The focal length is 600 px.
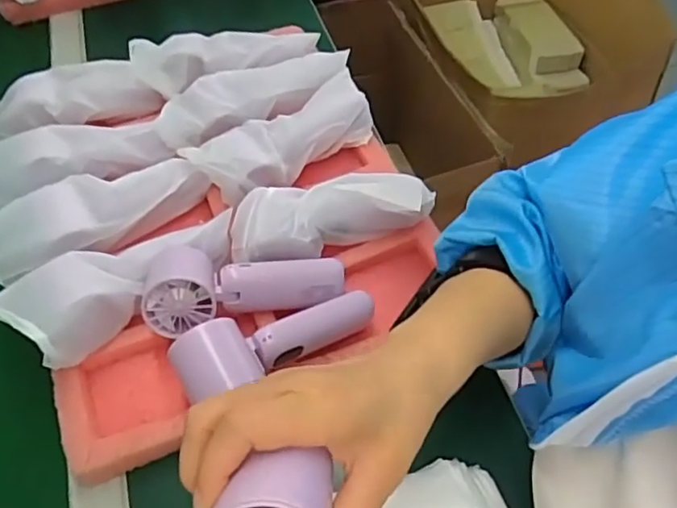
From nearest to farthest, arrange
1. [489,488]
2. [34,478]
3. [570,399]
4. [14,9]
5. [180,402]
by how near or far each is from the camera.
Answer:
[570,399]
[489,488]
[180,402]
[34,478]
[14,9]

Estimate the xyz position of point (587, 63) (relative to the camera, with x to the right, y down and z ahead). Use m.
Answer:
(0.576, -0.440, 1.389)

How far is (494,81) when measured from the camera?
1490 millimetres

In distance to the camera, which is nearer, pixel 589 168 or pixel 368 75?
pixel 589 168

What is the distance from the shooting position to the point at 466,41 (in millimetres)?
1432

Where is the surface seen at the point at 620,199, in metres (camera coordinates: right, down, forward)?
(0.149, -0.029, 0.317)

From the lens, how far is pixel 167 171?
21.69 inches

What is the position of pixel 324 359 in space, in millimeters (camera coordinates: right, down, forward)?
(-11, 81, 463)

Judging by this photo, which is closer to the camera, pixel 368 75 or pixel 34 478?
pixel 34 478

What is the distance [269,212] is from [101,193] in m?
0.156

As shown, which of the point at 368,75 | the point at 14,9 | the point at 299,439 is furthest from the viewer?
the point at 368,75

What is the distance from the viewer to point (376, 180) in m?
0.493

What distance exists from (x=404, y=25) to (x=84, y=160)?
2.729ft

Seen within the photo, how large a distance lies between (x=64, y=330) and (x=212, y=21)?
60.6cm

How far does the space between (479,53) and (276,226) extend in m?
1.140

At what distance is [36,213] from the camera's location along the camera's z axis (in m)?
0.502

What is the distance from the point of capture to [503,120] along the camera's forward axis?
38.08 inches

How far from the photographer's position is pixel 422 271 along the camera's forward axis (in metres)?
0.524

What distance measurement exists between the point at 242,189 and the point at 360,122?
5.36 inches

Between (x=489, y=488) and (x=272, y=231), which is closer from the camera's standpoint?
(x=489, y=488)

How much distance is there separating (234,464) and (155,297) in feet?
0.695

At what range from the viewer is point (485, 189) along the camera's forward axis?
439 millimetres

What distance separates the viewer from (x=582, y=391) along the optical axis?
1.018 ft
